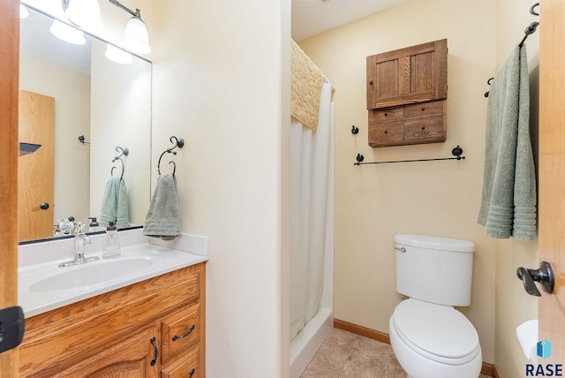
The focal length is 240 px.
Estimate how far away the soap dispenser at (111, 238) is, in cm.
122.7
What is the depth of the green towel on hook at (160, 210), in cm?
128.0
